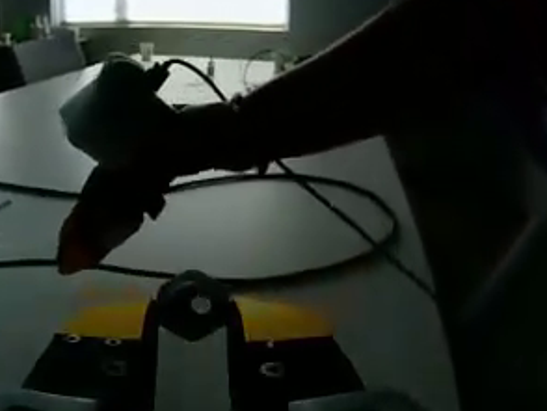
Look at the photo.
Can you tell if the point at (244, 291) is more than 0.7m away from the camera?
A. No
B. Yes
A

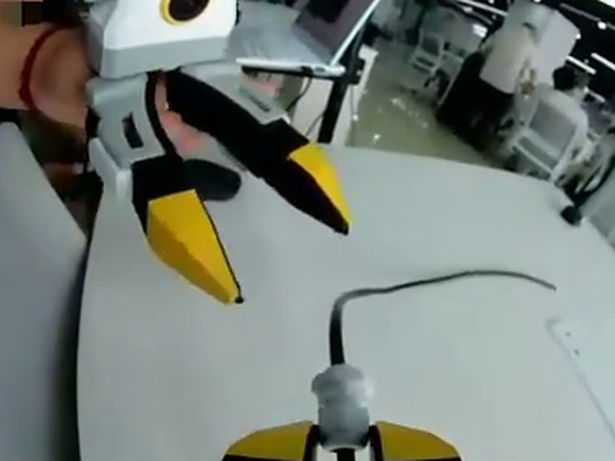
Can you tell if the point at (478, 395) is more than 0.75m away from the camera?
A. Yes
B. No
B

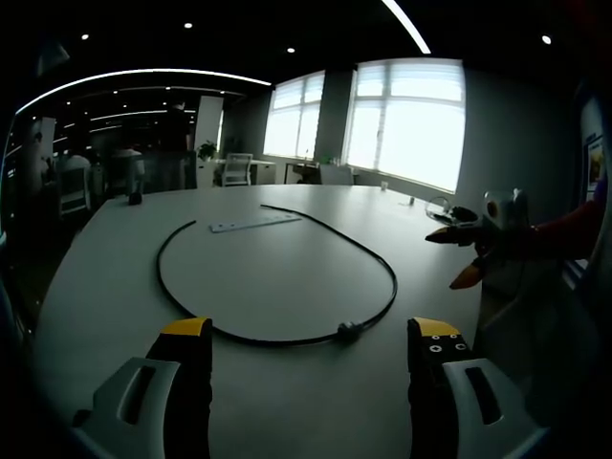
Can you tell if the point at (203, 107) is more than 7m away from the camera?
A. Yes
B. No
B

